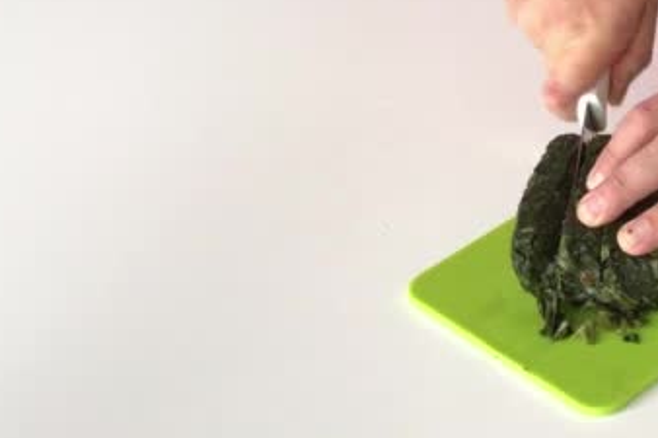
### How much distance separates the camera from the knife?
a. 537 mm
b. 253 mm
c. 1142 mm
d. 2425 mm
c

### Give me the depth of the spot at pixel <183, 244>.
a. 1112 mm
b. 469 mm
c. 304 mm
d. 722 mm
a

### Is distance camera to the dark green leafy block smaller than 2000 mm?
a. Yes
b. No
a

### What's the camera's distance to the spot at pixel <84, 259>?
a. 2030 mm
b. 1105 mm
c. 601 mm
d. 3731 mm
b

